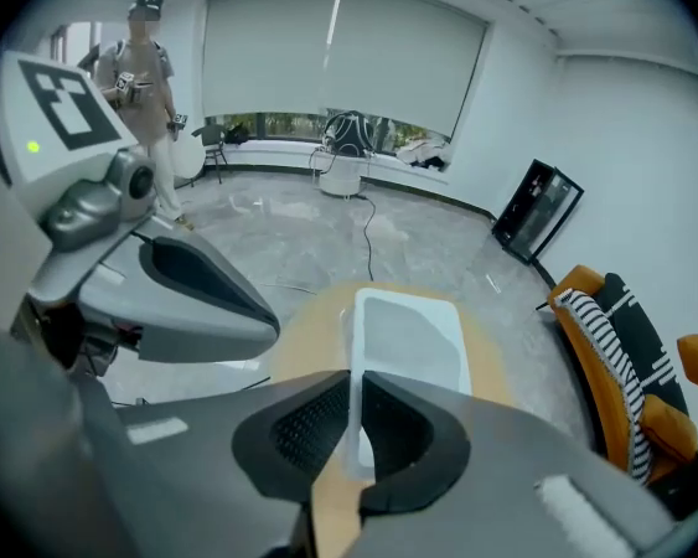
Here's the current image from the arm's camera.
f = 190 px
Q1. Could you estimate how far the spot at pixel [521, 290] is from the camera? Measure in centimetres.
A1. About 128.9 centimetres.

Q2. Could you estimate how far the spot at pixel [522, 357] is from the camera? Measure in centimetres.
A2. About 83.5 centimetres.

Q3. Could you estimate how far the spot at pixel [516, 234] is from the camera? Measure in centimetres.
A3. About 159.5 centimetres.

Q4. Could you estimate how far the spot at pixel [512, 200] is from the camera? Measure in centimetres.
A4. About 166.4 centimetres.

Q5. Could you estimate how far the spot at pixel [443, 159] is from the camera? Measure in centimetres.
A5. About 201.3 centimetres.

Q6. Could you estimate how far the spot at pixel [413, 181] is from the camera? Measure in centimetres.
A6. About 226.3 centimetres.

